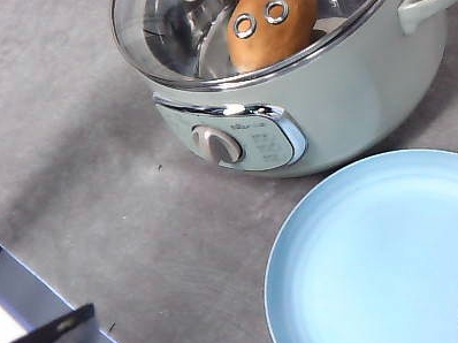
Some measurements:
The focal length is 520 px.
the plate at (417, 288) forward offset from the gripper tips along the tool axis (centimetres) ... 20.7
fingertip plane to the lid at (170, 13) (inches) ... 14.3
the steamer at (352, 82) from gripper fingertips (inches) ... 9.6
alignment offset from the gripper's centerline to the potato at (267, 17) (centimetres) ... 1.0 left / 7.2 up
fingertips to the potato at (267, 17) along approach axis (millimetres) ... 296
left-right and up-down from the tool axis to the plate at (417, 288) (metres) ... 0.096 right / 0.106 down
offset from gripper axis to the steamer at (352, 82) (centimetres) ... 4.8 right / 3.2 up
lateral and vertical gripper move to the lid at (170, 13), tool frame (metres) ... 0.094 left / 0.075 up
